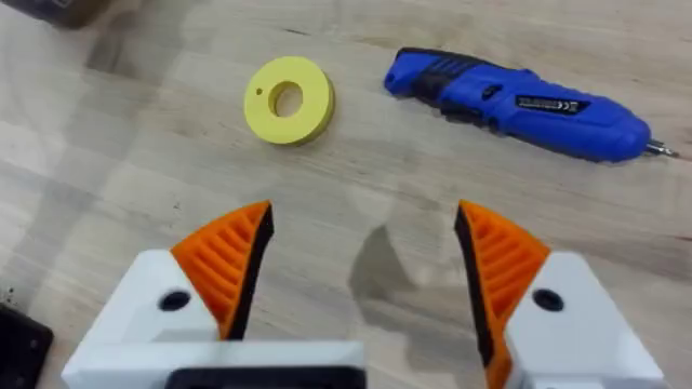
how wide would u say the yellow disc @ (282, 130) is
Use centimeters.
9.1 cm

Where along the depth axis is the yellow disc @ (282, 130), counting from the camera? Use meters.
0.380 m

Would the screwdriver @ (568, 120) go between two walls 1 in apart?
nope

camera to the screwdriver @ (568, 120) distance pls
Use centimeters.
29.7 cm

